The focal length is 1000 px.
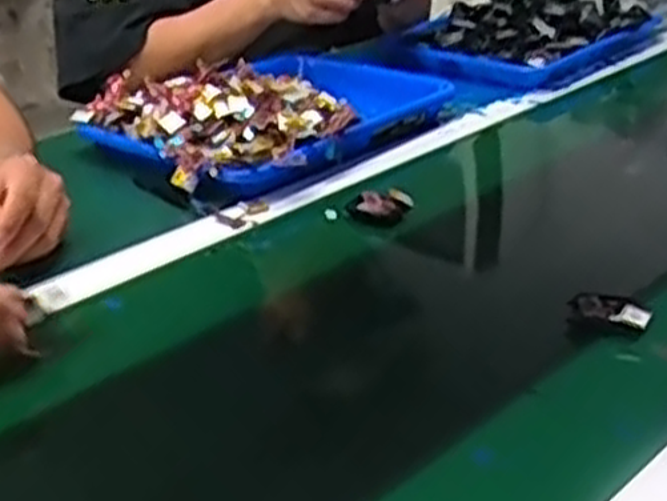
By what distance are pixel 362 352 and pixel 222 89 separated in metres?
0.57

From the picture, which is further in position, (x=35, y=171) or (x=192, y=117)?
(x=192, y=117)

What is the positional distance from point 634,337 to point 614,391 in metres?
0.04

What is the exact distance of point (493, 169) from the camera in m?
2.39

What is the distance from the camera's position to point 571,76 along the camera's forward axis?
1.18 meters

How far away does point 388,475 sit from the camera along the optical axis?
4.758 ft

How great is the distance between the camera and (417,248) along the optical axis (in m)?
2.79

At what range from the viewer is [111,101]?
3.229 feet

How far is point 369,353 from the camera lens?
142.2 centimetres

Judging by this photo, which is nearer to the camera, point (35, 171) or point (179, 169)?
point (35, 171)

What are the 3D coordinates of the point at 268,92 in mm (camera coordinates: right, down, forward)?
(-60, -146, 956)

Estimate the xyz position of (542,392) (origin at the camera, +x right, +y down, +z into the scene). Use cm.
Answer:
(13.5, 9.2, 64.0)

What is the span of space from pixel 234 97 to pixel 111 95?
12.9cm

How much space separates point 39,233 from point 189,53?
1.477 ft

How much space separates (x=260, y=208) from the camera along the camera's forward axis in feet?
2.84

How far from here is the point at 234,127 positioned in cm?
92.5

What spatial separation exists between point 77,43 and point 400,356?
23.28 inches

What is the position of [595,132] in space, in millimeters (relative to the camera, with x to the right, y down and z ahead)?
(389, -174, 1492)

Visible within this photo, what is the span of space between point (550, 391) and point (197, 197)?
0.37m

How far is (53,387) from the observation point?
684mm
